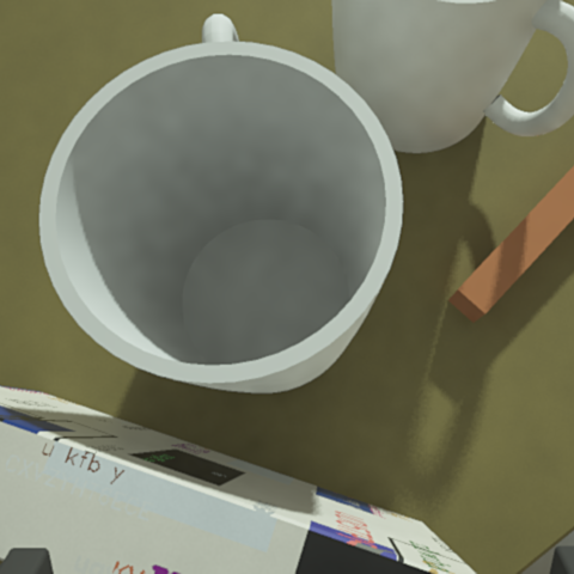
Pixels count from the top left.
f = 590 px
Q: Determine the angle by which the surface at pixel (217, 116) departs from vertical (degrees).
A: 2
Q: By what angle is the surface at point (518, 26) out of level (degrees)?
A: 89
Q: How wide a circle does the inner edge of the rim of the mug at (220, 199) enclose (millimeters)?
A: 86
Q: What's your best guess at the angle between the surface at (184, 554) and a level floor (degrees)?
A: 0
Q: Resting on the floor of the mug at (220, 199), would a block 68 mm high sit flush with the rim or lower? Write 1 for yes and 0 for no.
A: 1
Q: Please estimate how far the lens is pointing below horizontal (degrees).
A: 76
